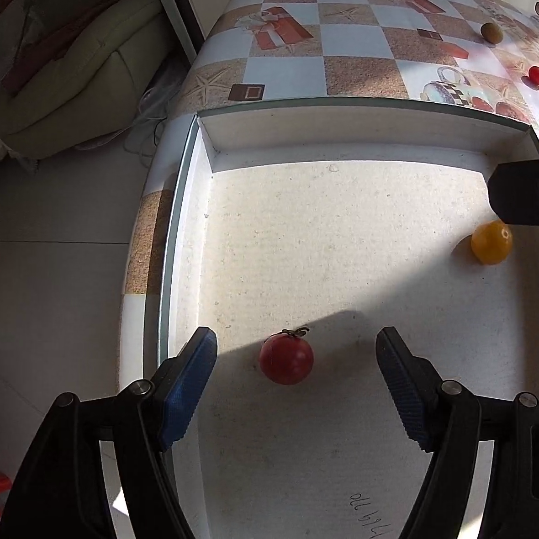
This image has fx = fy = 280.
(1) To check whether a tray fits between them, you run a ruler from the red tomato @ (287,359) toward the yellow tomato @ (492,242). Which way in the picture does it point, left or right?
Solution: right
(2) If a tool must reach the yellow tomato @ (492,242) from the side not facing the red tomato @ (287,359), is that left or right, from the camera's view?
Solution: right
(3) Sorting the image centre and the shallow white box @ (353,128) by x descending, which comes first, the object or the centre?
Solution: the object
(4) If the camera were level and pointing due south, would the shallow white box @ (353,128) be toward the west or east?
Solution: west
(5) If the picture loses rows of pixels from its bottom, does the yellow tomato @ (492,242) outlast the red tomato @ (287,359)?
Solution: yes
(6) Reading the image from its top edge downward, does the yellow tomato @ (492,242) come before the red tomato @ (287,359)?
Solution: yes
